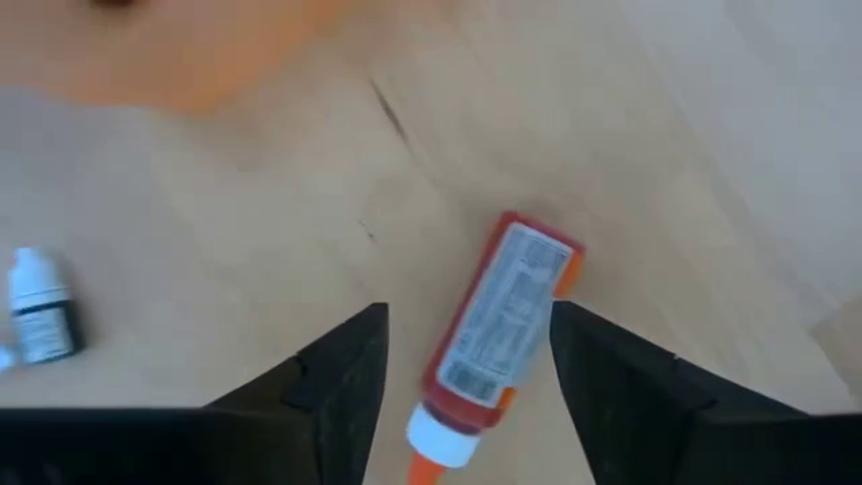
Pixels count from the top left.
**Question:** am I lined up on the bottle at (531, 260) to within 10 mm
**Answer:** no

**Question:** How far ahead, along the approach direction, is the bottle at (531, 260) from the gripper fingers? Answer in a sentence.
**Answer:** The forward distance from the fingertips along the approach axis to the bottle at (531, 260) is 40 mm.

